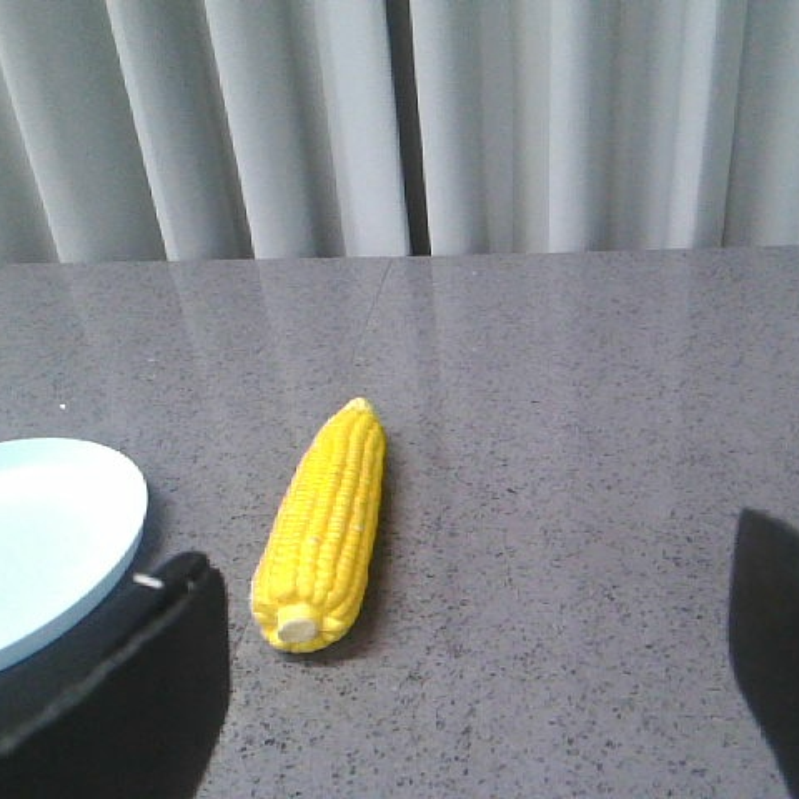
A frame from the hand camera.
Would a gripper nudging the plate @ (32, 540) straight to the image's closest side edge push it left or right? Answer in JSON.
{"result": "left"}
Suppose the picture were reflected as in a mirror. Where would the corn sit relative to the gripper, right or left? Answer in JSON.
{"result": "right"}
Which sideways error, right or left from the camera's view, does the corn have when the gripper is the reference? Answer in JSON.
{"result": "left"}
